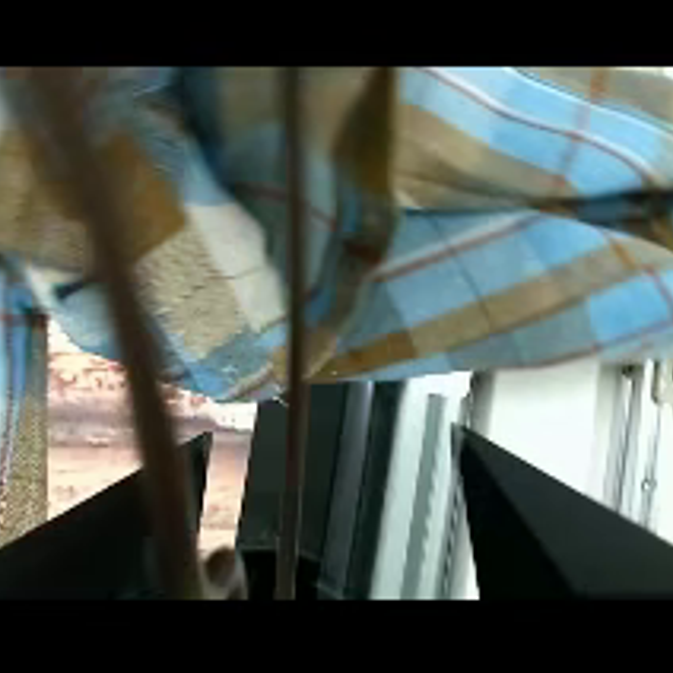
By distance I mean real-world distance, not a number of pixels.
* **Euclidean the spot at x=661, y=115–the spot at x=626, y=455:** 0.164 m.
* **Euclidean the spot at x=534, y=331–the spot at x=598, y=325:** 0.028 m.
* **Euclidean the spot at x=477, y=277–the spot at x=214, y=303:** 0.103 m.
